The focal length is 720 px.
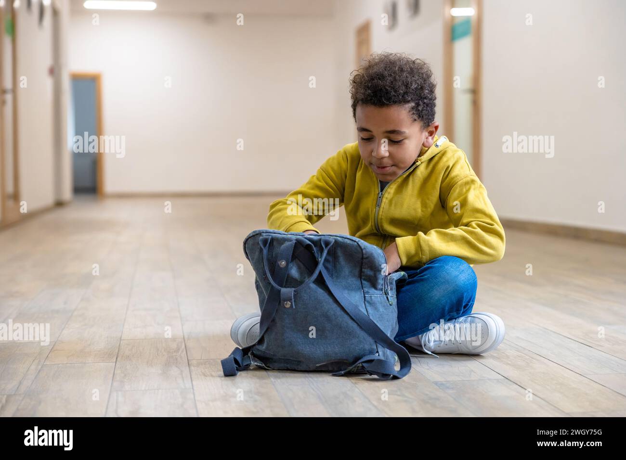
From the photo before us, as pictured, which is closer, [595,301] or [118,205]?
[595,301]

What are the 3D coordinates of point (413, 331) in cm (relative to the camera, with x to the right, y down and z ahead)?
(23, 23, 166)

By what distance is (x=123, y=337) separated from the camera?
1.91 meters

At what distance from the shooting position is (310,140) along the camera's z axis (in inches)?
440

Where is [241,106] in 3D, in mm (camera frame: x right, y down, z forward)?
(-1082, -1864, 10852)

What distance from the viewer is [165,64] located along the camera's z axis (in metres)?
10.5

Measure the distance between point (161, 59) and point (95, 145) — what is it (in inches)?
85.5

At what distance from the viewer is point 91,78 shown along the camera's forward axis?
10.6m

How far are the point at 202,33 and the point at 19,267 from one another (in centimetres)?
797

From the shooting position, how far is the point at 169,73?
416 inches

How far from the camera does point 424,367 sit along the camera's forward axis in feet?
5.14

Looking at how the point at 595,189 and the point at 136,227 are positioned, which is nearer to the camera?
the point at 595,189

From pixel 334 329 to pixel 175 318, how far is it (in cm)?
84

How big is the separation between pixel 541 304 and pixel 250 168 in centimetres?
894

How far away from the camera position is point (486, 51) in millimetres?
5668

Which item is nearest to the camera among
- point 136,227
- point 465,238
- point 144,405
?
point 144,405

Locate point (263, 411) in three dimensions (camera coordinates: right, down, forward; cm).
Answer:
(-9, 32, 126)

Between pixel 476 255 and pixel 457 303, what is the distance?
0.44ft

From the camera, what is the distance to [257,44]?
35.5 feet

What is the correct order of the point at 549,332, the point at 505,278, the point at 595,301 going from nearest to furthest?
the point at 549,332, the point at 595,301, the point at 505,278

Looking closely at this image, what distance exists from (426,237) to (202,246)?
9.24ft

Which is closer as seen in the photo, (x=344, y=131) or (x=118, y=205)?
(x=118, y=205)

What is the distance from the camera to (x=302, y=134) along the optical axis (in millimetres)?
11164
